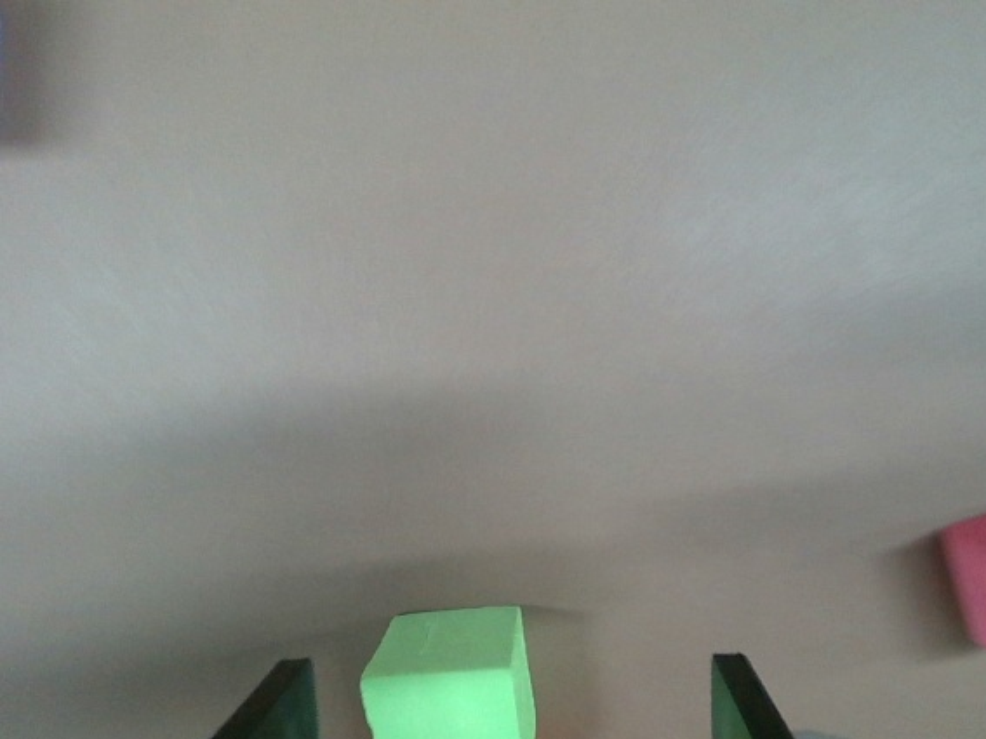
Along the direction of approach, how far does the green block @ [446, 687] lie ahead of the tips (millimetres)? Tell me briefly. Estimated 80 millimetres.
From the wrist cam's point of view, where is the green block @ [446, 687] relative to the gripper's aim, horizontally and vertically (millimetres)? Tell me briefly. It needs 31 millimetres to the left and 49 millimetres down.
